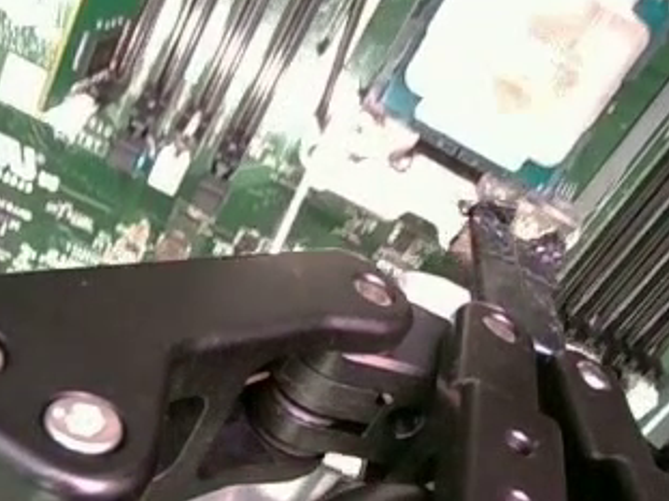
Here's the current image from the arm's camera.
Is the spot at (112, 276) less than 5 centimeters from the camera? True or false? False.
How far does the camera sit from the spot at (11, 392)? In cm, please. 7.2
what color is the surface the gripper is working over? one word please green
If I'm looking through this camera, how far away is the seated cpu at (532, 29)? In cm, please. 18.6
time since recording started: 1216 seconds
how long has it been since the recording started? it's been 1216 seconds since the recording started.
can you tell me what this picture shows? a black robotic gripper is reaching over a green circuit board with a shiny square chip and rows of slots on it.
